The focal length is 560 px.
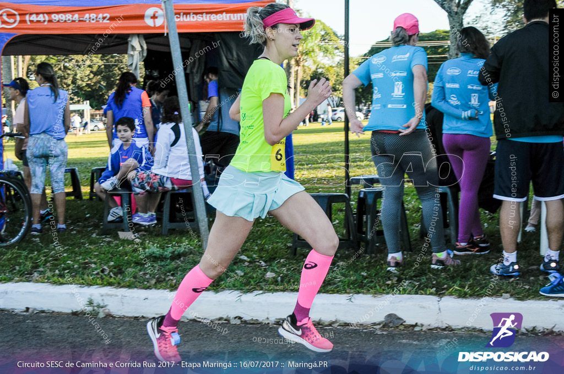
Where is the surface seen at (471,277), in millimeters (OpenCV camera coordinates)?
(1443, 691, 4285)

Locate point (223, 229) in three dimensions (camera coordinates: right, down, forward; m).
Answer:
(-0.32, 0.23, 3.04)

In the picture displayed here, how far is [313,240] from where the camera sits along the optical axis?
10.1ft

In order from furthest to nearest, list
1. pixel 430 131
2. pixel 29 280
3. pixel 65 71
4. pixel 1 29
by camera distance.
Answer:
pixel 65 71, pixel 1 29, pixel 430 131, pixel 29 280

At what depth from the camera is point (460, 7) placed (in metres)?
10.7

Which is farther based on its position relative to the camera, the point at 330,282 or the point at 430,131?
the point at 430,131

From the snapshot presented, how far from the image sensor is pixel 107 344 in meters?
3.55

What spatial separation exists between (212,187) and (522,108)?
4.68 meters

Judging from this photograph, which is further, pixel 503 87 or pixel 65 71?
pixel 65 71

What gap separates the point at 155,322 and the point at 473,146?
3093mm

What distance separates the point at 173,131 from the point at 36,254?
6.24 ft

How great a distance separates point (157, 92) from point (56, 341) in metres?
5.27

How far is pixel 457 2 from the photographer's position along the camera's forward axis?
10.6 meters

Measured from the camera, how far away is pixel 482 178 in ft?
16.4

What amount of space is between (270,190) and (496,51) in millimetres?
2136

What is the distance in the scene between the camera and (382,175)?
451 cm

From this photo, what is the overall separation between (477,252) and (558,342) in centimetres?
177

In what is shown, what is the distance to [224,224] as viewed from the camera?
120 inches

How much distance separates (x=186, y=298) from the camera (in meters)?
3.13

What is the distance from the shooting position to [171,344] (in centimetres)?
315

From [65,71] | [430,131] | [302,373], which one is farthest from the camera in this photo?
[65,71]

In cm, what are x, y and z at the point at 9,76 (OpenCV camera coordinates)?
(-1137, -462, 2339)

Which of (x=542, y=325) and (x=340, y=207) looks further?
(x=340, y=207)
